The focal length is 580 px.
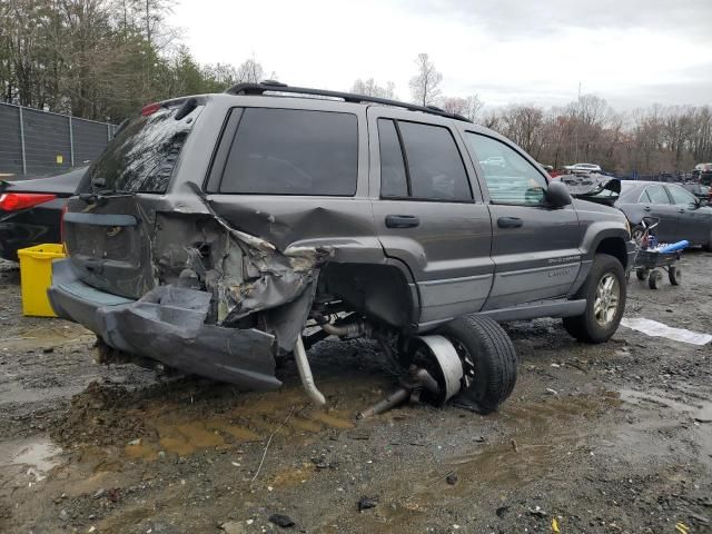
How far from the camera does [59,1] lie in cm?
2148

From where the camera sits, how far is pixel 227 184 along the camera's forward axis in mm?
3148

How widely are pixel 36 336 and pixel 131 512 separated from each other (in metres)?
3.40

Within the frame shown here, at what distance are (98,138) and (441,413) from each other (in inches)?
721

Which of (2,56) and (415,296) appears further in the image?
(2,56)

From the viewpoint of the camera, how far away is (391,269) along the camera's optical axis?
373 centimetres

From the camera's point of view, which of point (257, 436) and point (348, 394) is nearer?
point (257, 436)

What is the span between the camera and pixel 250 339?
2979 millimetres

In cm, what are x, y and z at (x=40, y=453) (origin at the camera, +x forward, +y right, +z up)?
(322, -176, -104)

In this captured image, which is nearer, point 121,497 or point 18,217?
point 121,497

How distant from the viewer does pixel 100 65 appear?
74.3 ft

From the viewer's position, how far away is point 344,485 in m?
2.99

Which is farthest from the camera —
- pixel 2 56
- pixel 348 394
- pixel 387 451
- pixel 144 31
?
pixel 144 31

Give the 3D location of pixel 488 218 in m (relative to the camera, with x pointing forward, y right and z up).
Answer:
(4.25, 0.98, 0.36)

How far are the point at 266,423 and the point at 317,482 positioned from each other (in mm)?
777

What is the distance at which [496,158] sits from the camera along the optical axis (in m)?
4.63

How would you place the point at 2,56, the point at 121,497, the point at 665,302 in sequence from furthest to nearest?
the point at 2,56 > the point at 665,302 > the point at 121,497

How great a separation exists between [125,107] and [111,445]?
25.1 m

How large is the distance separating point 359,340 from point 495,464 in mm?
2495

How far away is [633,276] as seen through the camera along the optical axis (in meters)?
9.98

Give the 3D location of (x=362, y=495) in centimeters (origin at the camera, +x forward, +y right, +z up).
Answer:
(290, 3, -115)

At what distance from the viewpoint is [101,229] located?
3.48m

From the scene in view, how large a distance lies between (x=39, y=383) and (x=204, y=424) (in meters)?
1.54
